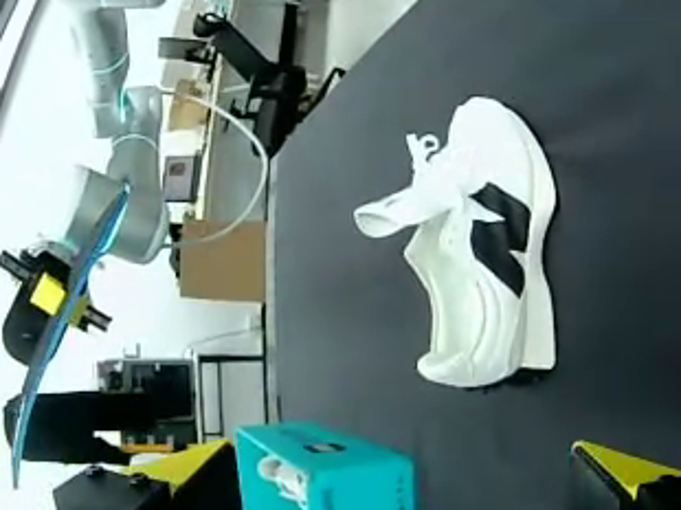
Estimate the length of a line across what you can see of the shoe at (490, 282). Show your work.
Physical span ≈ 24.6 cm
Edge pixels: (428, 136), (527, 369)
Span in pixels = √((527 - 428)² + (369 - 136)²) = 253 px
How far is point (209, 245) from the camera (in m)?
2.483
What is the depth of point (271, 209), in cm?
122.1
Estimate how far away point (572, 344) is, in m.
0.397
